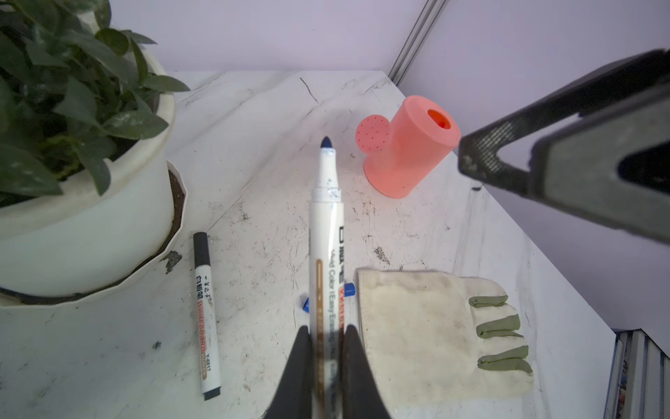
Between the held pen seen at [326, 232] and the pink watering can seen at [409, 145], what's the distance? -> Roughly 26.8 cm.
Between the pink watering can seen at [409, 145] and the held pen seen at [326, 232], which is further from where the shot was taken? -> The pink watering can is further.
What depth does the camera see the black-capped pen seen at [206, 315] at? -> Close to 21.0 cm.
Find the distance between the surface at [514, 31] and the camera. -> I'd estimate 45.5 cm.
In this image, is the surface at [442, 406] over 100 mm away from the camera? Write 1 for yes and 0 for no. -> 1
